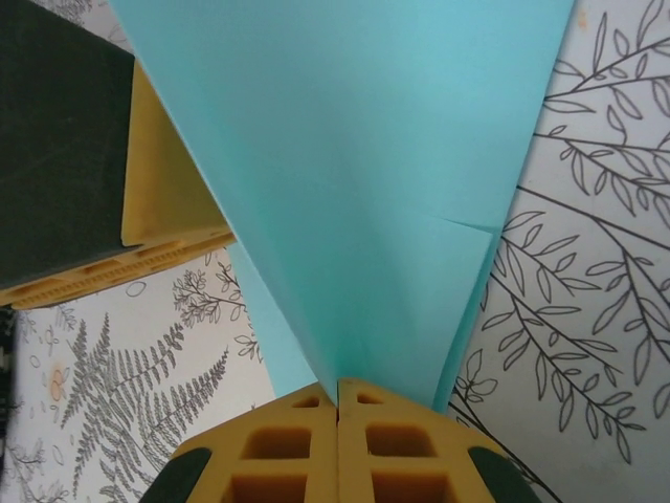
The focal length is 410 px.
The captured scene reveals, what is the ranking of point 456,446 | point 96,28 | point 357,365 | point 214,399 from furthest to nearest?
point 96,28, point 214,399, point 357,365, point 456,446

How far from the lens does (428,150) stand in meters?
0.083

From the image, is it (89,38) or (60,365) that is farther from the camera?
(60,365)

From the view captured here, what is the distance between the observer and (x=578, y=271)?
72 millimetres

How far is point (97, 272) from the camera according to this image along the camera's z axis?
3.30 inches

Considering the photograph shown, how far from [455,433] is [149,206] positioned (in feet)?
0.214

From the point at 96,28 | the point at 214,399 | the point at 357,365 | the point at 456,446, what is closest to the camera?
the point at 456,446

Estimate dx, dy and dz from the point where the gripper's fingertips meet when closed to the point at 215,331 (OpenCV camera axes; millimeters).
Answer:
(-37, -10, 30)

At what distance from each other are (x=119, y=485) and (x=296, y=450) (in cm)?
11.5

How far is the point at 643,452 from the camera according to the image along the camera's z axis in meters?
0.066

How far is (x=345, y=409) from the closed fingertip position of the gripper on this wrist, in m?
0.018

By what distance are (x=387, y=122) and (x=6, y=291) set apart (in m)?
0.081

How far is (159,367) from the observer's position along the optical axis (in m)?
0.138

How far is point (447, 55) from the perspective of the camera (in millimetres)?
80

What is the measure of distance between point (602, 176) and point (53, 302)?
126 millimetres

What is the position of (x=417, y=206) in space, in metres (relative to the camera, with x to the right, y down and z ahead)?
(0.017, -0.009, 0.084)

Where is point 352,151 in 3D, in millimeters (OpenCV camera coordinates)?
(4, -21, 89)

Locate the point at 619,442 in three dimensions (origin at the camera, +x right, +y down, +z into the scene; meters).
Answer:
(0.047, 0.032, 0.068)

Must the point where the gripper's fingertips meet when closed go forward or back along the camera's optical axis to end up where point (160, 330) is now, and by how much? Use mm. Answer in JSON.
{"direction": "forward", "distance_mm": 45}

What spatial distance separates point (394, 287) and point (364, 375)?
21 millimetres

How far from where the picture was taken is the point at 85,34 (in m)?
0.071

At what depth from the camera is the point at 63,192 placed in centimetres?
6.7

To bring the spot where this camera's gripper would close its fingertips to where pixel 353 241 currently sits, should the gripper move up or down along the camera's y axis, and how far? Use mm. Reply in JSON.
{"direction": "up", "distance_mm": 36}

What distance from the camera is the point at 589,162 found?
71 millimetres

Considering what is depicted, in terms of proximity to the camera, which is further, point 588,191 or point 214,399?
point 214,399

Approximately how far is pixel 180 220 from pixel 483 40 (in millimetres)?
66
